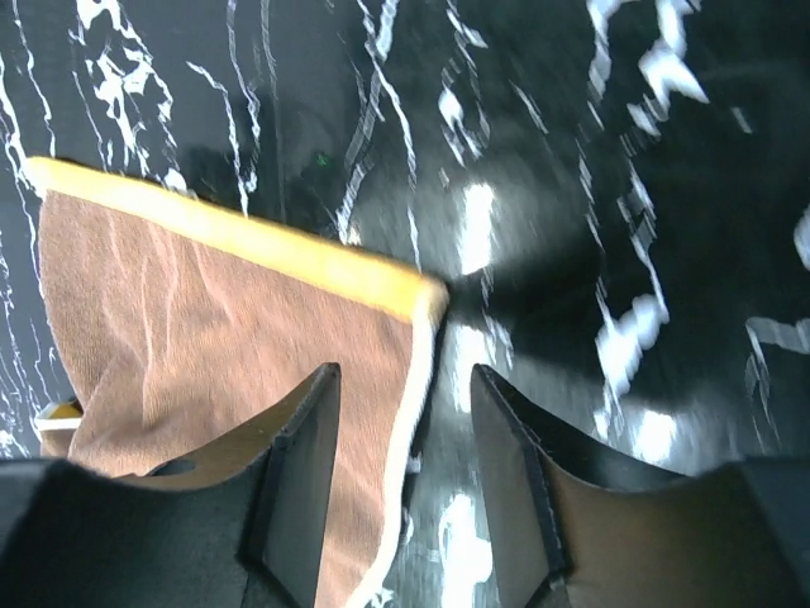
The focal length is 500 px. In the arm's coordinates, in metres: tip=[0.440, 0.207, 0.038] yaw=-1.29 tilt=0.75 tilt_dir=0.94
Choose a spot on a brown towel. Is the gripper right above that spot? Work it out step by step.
Brown towel: pixel (193, 310)
Going straight down, the gripper lands at: (436, 350)
Error right in the picture ≈ -0.120 m
Error up in the picture ≈ -0.002 m
Picture right, in the arm's axes = (cos(yaw), sin(yaw)) = (cos(-1.29), sin(-1.29)) = (0.277, -0.961)
Picture up, in the arm's axes = (-sin(yaw), cos(yaw)) = (0.961, 0.277)
Move = error right · picture right + error up · picture up = -0.120 · (0.277, -0.961) + (-0.002) · (0.961, 0.277) = (-0.035, 0.115) m
Goal = tip + move = (0.440, 0.207) + (-0.035, 0.115) = (0.405, 0.322) m
Distance to move = √((-0.035)² + 0.115²) = 0.120 m
Lined up (within 0.02 m)? 0.120 ≥ 0.02, so no
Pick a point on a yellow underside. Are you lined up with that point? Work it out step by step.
Yellow underside: pixel (370, 279)
Going straight down, the gripper lands at: (436, 350)
Error right in the picture ≈ -0.026 m
Error up in the picture ≈ 0.022 m
Picture right, in the arm's axes = (cos(yaw), sin(yaw)) = (cos(-1.29), sin(-1.29)) = (0.277, -0.961)
Picture up, in the arm's axes = (-sin(yaw), cos(yaw)) = (0.961, 0.277)
Move = error right · picture right + error up · picture up = -0.026 · (0.277, -0.961) + 0.022 · (0.961, 0.277) = (0.014, 0.031) m
Goal = tip + move = (0.440, 0.207) + (0.014, 0.031) = (0.454, 0.238) m
Distance to move = √(0.014² + 0.031²) = 0.034 m
Lined up (within 0.02 m)? 0.034 ≥ 0.02, so no
